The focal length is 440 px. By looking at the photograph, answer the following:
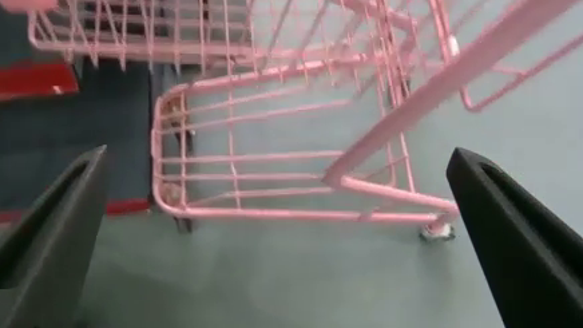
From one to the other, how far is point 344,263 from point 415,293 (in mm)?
158

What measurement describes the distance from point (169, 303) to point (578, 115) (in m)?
1.046

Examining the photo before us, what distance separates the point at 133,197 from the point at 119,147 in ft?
0.356

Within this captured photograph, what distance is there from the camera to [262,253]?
95.0 centimetres

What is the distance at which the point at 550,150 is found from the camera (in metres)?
1.090

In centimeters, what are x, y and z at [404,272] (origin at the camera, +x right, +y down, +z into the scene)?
(23.6, 23.3, 96.1)

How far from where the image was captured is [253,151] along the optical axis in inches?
39.14

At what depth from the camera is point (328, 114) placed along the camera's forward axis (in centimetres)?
103.4

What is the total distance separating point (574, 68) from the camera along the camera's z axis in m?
1.170

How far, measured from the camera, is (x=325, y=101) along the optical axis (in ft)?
3.441

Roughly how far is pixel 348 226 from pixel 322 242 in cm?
6.7

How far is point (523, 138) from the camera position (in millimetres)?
1093

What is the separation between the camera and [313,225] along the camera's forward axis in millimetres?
977

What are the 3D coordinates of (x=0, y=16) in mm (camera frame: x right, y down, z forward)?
(-364, -185, 517)

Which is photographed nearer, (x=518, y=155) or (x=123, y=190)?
(x=123, y=190)

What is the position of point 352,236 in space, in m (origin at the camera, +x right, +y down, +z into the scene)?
(0.129, 0.159, 0.975)

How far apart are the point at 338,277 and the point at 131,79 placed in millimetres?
612

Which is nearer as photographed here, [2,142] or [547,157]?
[2,142]

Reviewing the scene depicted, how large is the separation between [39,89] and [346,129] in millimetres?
668

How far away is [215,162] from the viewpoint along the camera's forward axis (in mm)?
974
